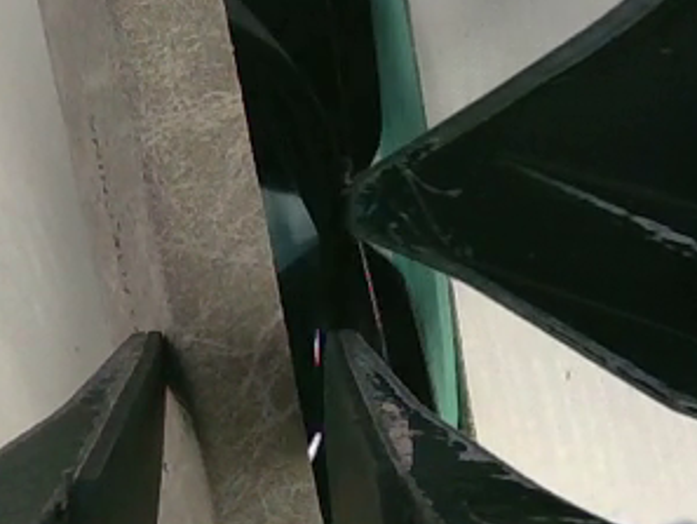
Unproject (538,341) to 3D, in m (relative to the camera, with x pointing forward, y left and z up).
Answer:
(0.252, -0.050, -0.021)

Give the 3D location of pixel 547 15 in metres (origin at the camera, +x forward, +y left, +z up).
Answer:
(0.243, -0.051, 0.064)

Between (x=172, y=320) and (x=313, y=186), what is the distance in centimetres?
6.7

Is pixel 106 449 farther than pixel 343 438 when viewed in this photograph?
No

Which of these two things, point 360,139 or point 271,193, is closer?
point 271,193

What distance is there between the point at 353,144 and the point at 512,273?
0.182ft

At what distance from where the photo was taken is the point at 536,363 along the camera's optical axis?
25.2 cm

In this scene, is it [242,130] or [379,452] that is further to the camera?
[242,130]

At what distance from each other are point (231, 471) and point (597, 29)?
0.087 metres

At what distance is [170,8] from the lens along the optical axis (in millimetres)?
129

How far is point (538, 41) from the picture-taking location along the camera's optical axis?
0.243m

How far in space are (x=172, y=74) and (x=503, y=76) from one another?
13.0 centimetres

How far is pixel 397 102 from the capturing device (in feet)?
0.708

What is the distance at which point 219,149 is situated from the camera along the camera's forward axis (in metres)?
0.134

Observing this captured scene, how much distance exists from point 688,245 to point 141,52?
0.086 m

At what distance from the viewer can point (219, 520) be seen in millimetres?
139

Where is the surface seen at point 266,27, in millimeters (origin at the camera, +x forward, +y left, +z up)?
(190, 17, 49)

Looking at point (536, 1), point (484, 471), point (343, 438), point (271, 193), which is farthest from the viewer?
point (536, 1)

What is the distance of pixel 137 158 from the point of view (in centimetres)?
13.2

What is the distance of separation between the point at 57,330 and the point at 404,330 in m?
0.080

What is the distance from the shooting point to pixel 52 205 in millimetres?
204

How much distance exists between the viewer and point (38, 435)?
0.097 metres

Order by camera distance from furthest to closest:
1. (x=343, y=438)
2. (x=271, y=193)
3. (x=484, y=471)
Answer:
(x=271, y=193), (x=343, y=438), (x=484, y=471)
